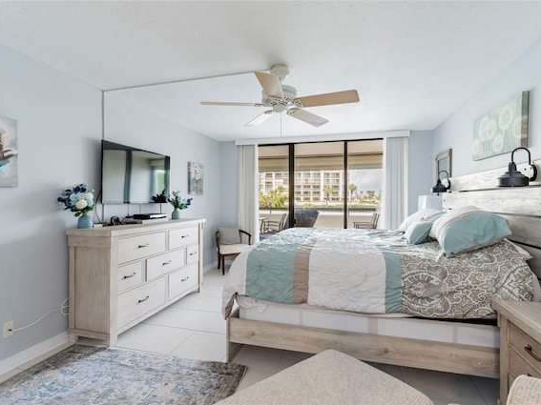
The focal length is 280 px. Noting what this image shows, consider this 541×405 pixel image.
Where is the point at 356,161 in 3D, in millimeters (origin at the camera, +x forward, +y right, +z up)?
(5200, 1625, 776)

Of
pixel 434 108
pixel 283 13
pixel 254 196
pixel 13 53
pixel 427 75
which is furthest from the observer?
pixel 254 196

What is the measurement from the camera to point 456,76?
258 cm

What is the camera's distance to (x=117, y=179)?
3007 millimetres

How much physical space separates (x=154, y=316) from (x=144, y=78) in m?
2.49

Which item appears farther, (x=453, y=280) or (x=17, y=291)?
(x=17, y=291)

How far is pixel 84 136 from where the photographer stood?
109 inches

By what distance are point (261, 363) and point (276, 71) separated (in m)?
2.41

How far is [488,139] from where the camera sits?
2654 mm

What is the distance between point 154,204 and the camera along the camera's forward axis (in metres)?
3.74

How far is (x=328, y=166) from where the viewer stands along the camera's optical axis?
214 inches

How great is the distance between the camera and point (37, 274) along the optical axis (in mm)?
2320

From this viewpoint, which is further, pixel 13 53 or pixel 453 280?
pixel 13 53

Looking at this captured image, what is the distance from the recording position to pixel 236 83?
2.73 meters

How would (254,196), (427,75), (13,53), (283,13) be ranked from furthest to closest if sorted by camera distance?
1. (254,196)
2. (427,75)
3. (13,53)
4. (283,13)

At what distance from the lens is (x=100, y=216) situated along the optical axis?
2.93 metres

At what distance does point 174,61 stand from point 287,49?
97cm

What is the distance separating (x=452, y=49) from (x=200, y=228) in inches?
130

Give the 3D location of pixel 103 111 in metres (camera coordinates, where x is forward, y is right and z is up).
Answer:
(2.98, -1.81, 0.98)

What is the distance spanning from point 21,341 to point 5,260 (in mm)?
667

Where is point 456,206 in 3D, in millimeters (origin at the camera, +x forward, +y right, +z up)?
(3260, 2208, -45)

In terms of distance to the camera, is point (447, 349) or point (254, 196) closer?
point (447, 349)

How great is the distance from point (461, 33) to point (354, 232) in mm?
2174
